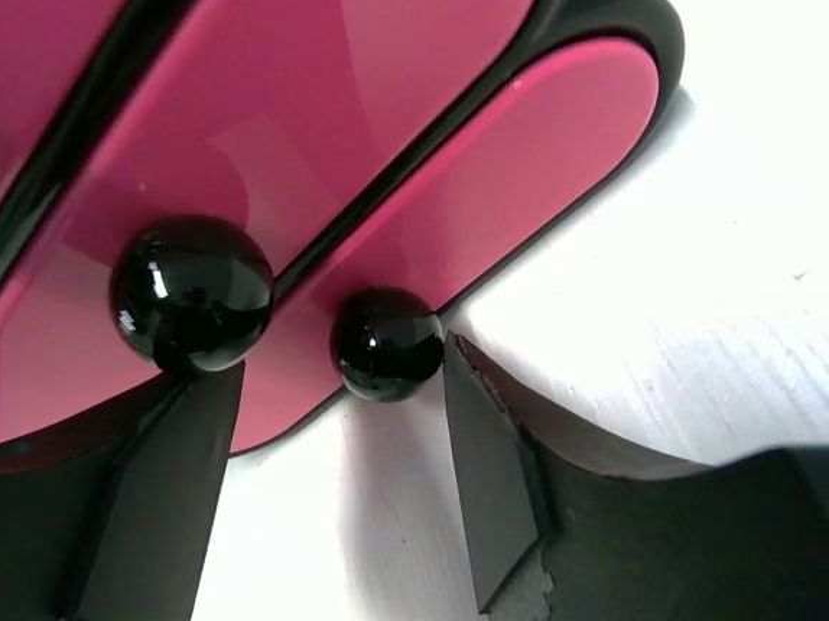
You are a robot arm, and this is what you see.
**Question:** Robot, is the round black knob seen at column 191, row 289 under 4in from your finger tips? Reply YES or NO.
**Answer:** YES.

